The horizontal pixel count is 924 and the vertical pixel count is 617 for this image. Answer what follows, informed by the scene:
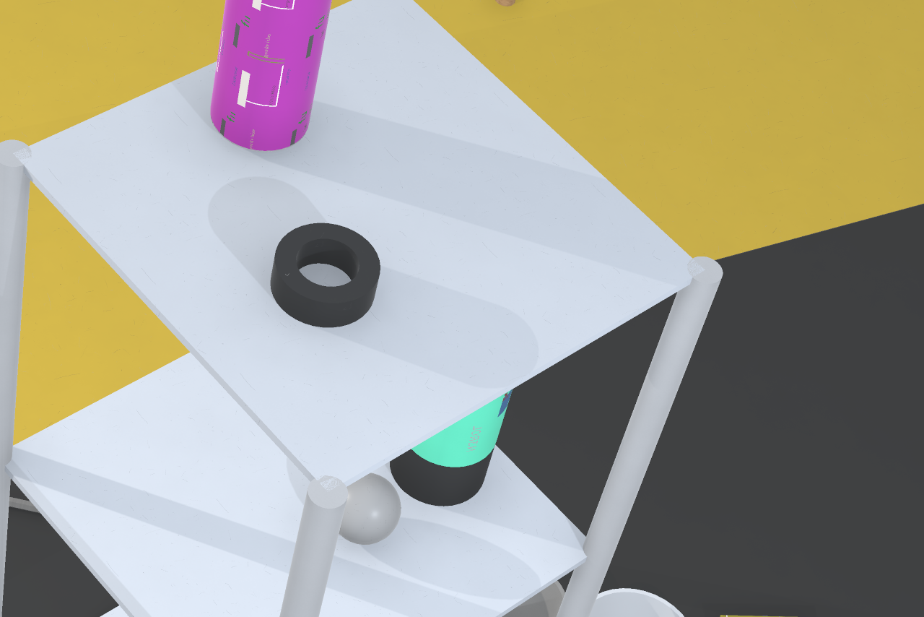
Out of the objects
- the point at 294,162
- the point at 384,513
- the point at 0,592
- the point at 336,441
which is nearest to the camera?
the point at 336,441

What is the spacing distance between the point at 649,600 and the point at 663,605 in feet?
0.035

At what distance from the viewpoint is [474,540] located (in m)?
1.471

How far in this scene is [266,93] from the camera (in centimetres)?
125.1

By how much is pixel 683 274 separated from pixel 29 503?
2.116ft

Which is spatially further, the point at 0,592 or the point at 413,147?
the point at 0,592

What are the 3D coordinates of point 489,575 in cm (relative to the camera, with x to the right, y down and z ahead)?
(1.6, 16.0, 145.6)

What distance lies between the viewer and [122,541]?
142.5 centimetres

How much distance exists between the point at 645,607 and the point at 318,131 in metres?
0.522

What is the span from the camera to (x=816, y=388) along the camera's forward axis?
6.427 feet

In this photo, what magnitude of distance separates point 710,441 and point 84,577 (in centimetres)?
50.4

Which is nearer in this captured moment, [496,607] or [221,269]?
[221,269]

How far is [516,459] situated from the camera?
185.7cm

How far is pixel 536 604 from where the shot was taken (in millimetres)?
1703

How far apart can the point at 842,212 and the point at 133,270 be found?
6.578ft

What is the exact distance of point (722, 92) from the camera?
10.566 feet

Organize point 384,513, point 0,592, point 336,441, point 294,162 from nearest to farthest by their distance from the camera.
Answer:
point 336,441, point 294,162, point 384,513, point 0,592

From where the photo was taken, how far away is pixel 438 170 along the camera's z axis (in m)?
1.304

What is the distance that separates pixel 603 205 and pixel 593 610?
449 millimetres

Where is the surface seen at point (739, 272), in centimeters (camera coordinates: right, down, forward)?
(23.1, -3.0, 202.8)

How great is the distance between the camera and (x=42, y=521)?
174.3cm

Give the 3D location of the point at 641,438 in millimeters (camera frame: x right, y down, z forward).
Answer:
(102, 74, 1385)

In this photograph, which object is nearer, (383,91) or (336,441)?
(336,441)
